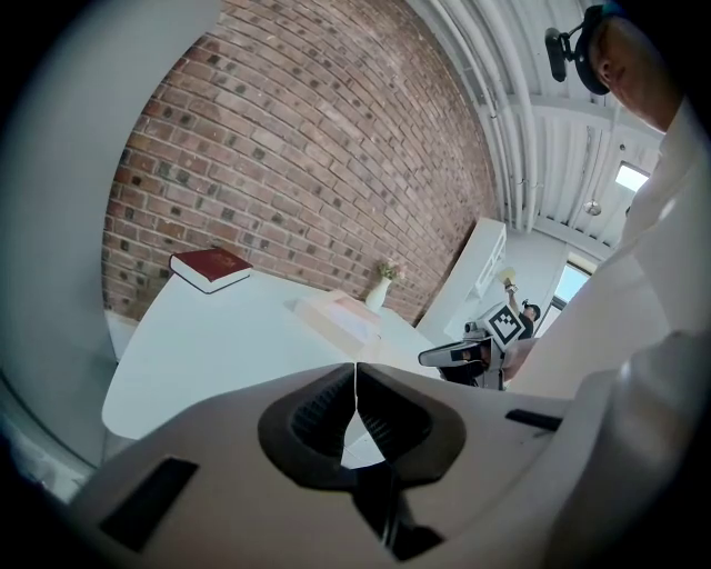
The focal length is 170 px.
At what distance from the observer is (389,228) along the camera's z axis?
1.001 meters

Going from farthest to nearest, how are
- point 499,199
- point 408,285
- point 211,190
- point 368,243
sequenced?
point 499,199 > point 408,285 > point 368,243 > point 211,190

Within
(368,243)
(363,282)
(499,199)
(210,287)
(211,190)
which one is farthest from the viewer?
(499,199)

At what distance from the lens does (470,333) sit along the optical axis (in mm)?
301

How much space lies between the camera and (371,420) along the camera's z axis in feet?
0.293

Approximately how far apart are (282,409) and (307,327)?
49.5 cm

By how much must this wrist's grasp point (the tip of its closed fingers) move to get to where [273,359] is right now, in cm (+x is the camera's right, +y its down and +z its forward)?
(-19.6, 11.7, 22.7)

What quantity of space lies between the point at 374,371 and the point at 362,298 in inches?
42.23

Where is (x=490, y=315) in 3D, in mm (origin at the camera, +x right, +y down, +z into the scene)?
(247, 57, 261)

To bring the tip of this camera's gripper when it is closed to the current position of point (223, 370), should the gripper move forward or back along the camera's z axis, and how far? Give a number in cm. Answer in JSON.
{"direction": "forward", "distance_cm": 12.9}

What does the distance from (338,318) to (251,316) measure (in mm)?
353

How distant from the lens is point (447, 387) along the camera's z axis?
7.0 centimetres

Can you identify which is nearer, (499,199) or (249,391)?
(249,391)

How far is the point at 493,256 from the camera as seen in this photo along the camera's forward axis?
1486 millimetres

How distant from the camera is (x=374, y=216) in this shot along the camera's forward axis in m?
0.899

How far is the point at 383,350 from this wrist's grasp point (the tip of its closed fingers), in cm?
58.2

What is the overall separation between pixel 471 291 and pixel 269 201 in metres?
1.841

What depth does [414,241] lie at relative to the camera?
3.933ft

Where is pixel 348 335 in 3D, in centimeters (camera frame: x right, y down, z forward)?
(-2.7, 15.5, 49.5)

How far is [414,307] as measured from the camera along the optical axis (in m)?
1.687

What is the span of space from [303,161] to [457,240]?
5.285 feet

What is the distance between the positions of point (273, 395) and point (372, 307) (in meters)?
1.040

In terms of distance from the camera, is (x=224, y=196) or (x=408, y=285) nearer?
(x=224, y=196)

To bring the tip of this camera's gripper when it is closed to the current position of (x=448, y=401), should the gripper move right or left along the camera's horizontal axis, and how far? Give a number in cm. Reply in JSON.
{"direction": "right", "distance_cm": 3.1}

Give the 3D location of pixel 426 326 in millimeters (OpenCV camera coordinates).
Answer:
(743, 455, 1708)

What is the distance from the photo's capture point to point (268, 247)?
67.1 cm

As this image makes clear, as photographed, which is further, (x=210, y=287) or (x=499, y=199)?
(x=499, y=199)
